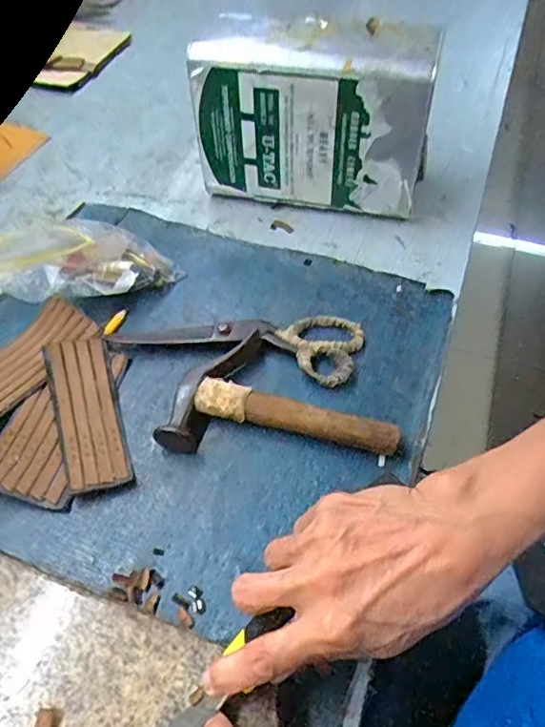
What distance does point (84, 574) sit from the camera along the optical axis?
1.187ft

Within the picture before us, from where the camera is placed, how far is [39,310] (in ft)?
1.567

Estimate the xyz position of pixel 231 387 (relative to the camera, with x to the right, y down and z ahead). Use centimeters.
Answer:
(-3.2, 1.9, 41.7)

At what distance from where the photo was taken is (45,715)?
29.4 cm

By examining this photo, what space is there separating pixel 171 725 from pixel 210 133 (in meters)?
0.473

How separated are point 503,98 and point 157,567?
605 mm

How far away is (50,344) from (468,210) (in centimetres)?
43.4

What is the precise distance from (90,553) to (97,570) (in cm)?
1.3

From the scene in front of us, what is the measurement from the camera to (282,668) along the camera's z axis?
264 mm

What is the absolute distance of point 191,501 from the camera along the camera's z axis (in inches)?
15.39

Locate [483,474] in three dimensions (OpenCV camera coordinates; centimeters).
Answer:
(11.5, 6.1, 29.5)

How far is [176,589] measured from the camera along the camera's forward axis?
0.357 m

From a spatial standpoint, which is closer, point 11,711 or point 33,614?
point 11,711

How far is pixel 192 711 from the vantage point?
0.291 meters

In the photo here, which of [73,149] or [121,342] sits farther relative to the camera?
[73,149]

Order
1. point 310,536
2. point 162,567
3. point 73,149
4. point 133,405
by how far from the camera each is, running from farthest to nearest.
point 73,149 > point 133,405 > point 162,567 > point 310,536

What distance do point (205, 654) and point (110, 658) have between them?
0.055m

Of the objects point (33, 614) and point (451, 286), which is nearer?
point (33, 614)

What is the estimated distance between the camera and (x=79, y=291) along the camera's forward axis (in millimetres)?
481

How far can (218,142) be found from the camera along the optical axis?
524 millimetres

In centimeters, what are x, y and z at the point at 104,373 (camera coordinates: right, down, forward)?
(-14.0, 0.8, 45.0)

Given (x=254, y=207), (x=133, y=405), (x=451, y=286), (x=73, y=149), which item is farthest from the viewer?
(x=73, y=149)

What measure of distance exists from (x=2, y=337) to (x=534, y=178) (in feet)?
3.503
